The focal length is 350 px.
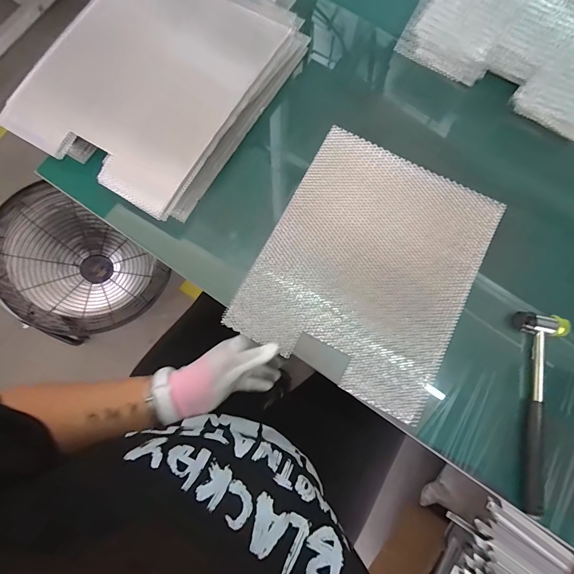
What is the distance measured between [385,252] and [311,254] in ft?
0.342

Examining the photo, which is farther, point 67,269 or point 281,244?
point 67,269

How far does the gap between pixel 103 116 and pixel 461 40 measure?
1.702 ft

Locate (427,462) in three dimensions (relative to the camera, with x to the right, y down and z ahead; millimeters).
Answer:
(444, 556, 1110)

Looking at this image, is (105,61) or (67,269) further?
(67,269)

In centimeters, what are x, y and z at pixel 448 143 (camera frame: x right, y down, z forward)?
(31.3, -27.9, 68.3)

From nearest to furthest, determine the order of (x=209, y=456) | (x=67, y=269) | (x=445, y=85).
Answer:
(x=209, y=456) < (x=445, y=85) < (x=67, y=269)

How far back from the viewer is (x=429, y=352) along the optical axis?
1.497ft

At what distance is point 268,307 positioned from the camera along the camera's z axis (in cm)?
47.2

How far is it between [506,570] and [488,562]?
25mm

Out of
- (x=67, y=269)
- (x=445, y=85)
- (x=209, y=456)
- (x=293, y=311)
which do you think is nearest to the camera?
(x=209, y=456)

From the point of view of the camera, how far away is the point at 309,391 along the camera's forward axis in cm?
72.6

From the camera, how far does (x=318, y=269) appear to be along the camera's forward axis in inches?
19.07

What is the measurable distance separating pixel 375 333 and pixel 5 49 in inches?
64.28

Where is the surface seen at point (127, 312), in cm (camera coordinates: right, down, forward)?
(-48.8, 7.8, 107.6)

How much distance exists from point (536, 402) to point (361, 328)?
235 millimetres

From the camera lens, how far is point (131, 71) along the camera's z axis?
1.675 feet

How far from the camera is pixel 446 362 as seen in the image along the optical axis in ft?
4.007

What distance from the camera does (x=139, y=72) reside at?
51.3 centimetres

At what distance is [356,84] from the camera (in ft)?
2.929

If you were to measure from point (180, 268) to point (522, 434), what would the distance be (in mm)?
584

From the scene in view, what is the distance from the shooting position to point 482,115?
0.611 metres
